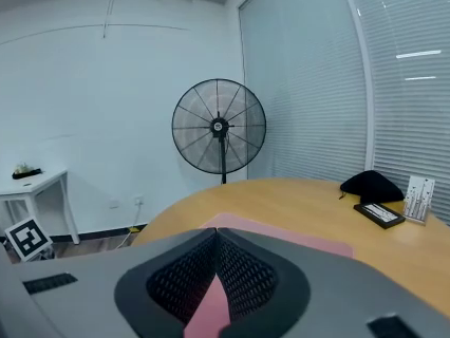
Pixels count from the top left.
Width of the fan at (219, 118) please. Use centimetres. Just about 71.7 centimetres.
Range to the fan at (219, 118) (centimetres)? Roughly 123.4 centimetres from the viewpoint.
